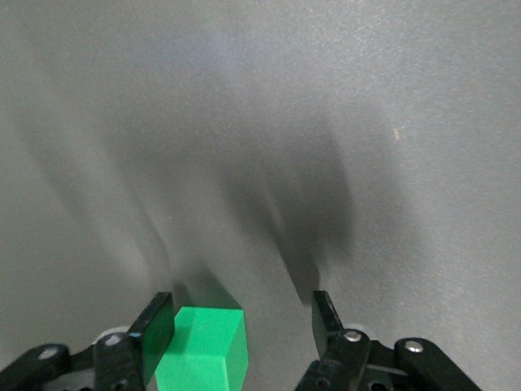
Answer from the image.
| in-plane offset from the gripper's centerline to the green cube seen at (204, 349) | Left 15 mm and down 1 mm |
